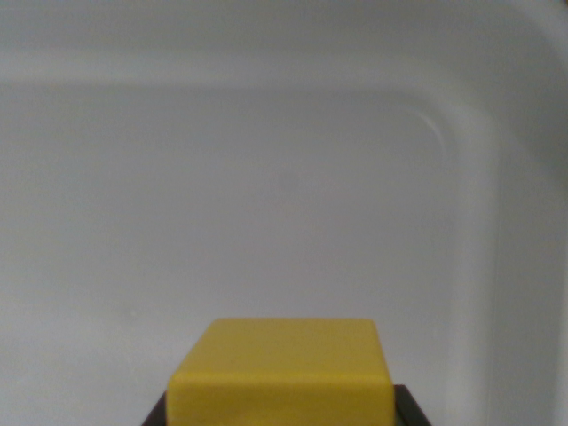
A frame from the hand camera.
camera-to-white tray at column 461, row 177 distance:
37.3cm.
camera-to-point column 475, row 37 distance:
35.9cm.
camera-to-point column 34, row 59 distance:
40.4cm.
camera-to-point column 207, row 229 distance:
40.0cm.
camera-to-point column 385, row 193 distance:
38.2cm.
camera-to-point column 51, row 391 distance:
42.6cm.
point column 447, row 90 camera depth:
36.9cm.
